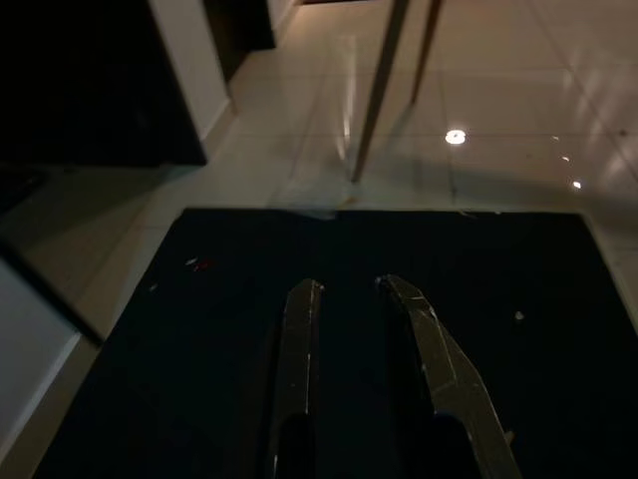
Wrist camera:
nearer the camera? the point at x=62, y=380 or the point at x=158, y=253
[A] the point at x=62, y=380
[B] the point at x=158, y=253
[A] the point at x=62, y=380
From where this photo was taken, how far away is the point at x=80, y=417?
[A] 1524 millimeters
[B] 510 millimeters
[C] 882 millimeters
[C] 882 millimeters
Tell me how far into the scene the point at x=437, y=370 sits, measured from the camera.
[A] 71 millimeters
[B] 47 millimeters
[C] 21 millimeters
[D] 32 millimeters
[A] 71 millimeters
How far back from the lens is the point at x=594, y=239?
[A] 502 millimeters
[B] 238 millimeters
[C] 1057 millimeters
[C] 1057 millimeters
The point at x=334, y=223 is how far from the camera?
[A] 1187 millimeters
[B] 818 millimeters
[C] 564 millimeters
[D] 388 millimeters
[A] 1187 millimeters
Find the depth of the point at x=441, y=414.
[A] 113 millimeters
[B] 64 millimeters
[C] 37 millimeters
[B] 64 millimeters
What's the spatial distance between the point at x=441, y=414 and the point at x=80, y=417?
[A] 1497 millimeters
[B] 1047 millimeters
[B] 1047 millimeters
